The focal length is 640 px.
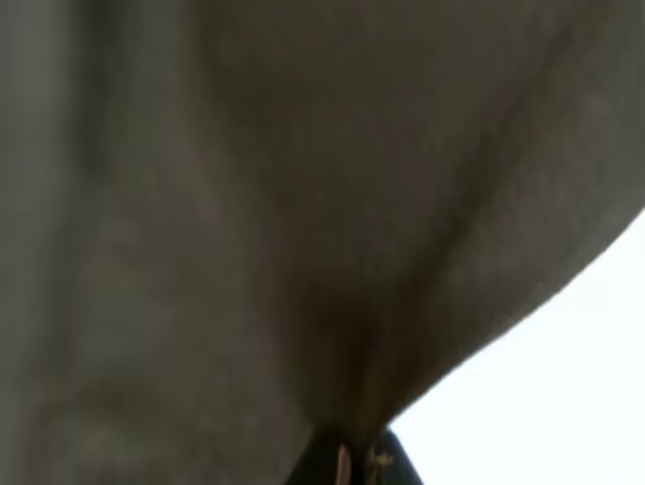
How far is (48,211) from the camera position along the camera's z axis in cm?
17.7

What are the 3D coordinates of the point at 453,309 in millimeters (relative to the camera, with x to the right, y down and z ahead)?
(34, 17, 161)

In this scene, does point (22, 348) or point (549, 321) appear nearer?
point (549, 321)

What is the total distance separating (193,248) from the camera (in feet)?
0.572

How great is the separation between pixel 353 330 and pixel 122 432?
7.4cm

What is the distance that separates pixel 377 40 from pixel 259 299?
0.242 feet

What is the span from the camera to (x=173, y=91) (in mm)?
167

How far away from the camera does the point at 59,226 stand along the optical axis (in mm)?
178

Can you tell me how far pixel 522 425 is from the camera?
16.4cm

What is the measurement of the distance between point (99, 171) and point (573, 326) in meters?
0.131

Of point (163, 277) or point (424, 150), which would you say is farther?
point (163, 277)

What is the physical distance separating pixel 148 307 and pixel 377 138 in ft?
0.257

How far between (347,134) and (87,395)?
10.5 cm

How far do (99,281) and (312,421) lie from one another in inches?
2.76

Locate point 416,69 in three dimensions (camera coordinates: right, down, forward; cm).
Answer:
(2.3, -4.2, 15.2)

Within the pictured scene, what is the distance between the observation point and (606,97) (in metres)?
0.143

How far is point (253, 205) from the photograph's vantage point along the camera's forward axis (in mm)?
169

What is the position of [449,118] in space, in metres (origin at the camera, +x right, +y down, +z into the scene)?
(0.031, -0.030, 0.153)

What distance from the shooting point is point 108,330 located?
181mm

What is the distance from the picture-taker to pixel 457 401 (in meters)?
0.165

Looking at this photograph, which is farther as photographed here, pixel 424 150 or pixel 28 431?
pixel 28 431
